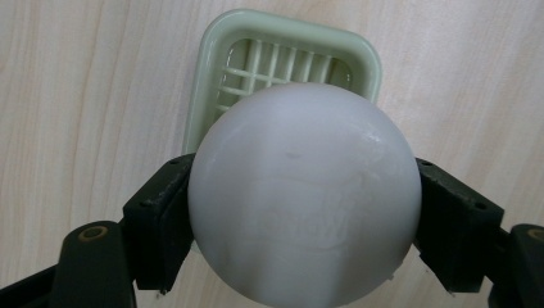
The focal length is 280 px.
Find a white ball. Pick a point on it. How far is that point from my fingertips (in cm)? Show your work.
Where the fingertips would meet: at (295, 172), depth ≈ 11.4 cm
White ball: at (304, 185), depth ≈ 6.9 cm
Forward = object depth - fingertip depth = 6.9 - 11.4 = -4.5 cm
Right of the fingertips ≈ -0.1 cm
Down from the fingertips ≈ 0.0 cm
Distance = sqrt(forward^2 + right^2 + down^2) = sqrt((-4.5)^2 + (-0.1)^2 + 0.0^2) = 4.5 cm
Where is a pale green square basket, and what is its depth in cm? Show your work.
Pixel: (264, 49)
Edges: (194, 86), (363, 38)
Span in the image = sqrt((363 - 194)^2 + (86 - 38)^2) = 176 px
Real span ≈ 8.1 cm
Depth = focal length * real span / span in the image = 280 * 8.1 / 176 = 12.9 cm
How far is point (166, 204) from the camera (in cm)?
7.1
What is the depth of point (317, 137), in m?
0.07
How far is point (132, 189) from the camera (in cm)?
17.3
